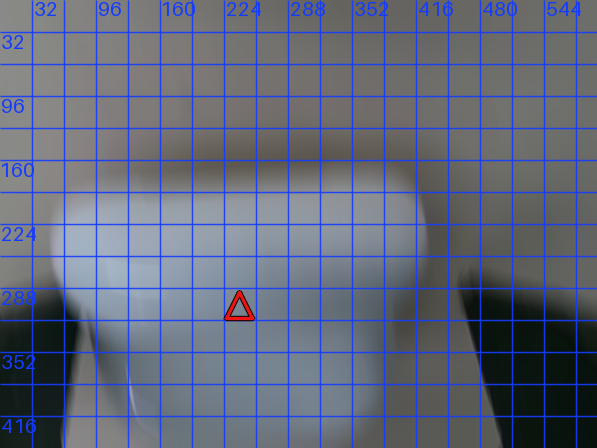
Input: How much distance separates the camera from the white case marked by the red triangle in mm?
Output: 76 mm
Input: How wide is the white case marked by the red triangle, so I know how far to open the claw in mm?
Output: 44 mm
